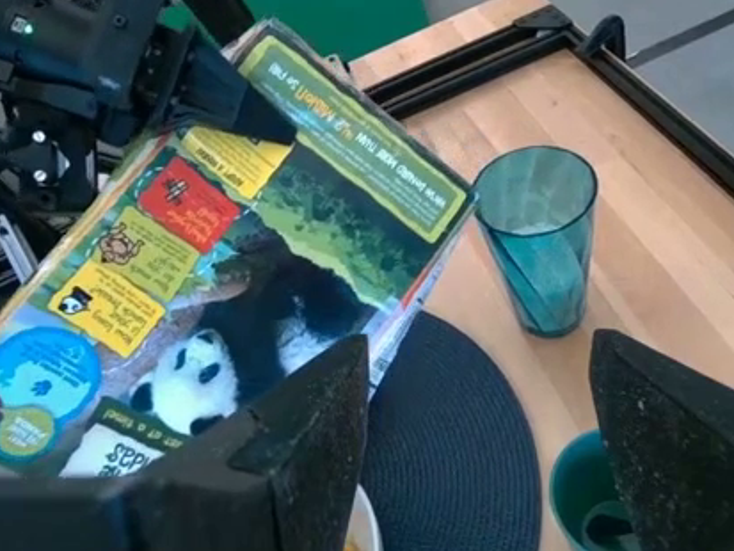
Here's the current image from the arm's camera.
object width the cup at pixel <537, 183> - 7.3 cm
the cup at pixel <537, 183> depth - 45.7 cm
